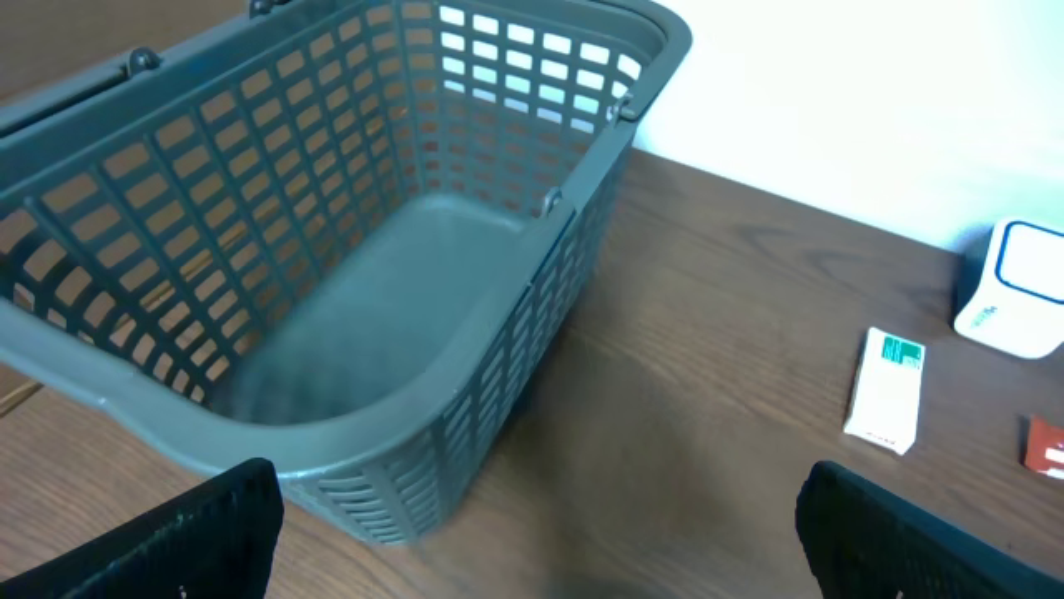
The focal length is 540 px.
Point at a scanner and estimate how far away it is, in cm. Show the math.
Position in the image: (1016, 292)
Edges: (1008, 220), (1008, 353)
Apparent size = 353 - 220 = 133 px
Real size ≈ 13.9 cm
Depth = focal length × real size / apparent size = 540 × 13.9 / 133 = 56.4 cm
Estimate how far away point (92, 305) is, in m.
0.34
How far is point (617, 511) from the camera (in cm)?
44.1
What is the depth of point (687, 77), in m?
0.67
